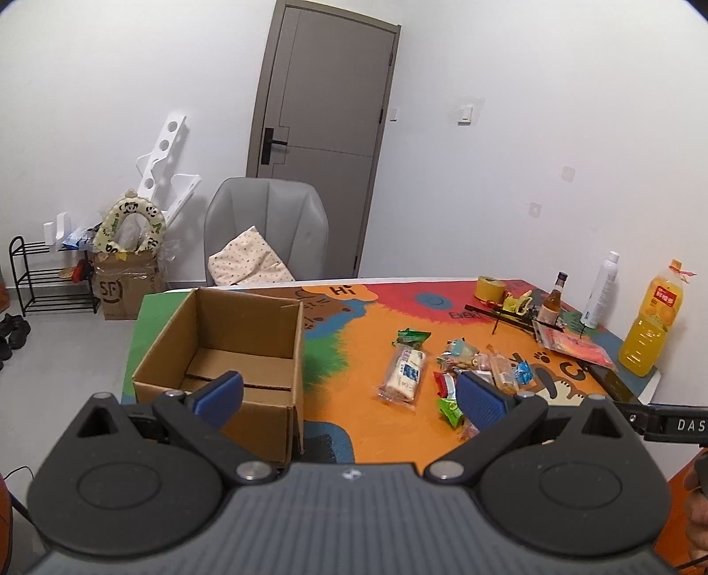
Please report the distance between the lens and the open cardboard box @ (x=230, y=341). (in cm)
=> about 45.5 cm
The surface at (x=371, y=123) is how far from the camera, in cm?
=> about 202.7 cm
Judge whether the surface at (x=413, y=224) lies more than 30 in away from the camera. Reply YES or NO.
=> YES
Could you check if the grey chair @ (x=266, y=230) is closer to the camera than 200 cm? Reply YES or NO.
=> YES
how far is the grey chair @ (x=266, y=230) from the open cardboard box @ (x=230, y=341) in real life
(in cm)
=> about 85.9 cm
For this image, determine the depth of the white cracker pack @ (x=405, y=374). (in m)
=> about 0.455 m
